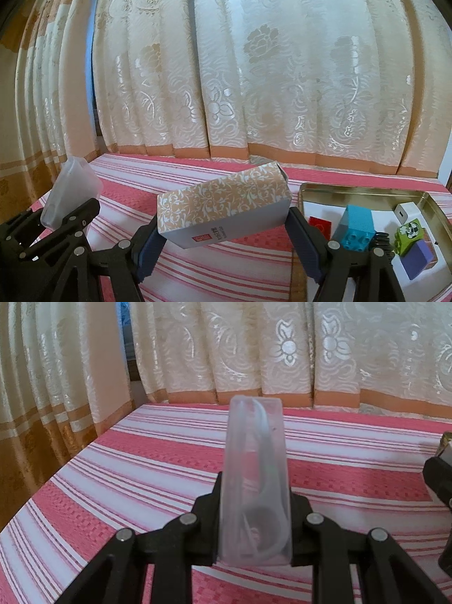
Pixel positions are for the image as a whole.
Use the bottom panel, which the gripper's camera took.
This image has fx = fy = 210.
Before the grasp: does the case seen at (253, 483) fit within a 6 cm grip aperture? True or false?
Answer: True
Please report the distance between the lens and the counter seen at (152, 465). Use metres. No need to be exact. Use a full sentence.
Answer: Looking through the camera, the counter seen at (152, 465) is about 0.27 m away.
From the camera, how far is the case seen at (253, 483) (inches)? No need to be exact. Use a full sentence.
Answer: Seen from the camera, the case seen at (253, 483) lies at a depth of 3 in.
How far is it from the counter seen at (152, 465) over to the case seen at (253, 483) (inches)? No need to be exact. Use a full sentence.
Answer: The straight-line distance between the counter seen at (152, 465) and the case seen at (253, 483) is 10 in.
